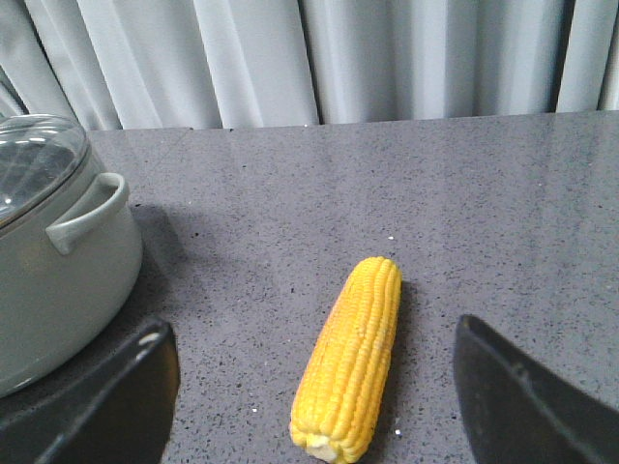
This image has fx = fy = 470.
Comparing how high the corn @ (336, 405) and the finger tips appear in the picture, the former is lower.
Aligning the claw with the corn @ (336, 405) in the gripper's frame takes 14 mm to the right and 119 mm down.
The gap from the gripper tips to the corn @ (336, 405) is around 166 mm.
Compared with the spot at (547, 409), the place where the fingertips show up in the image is higher.
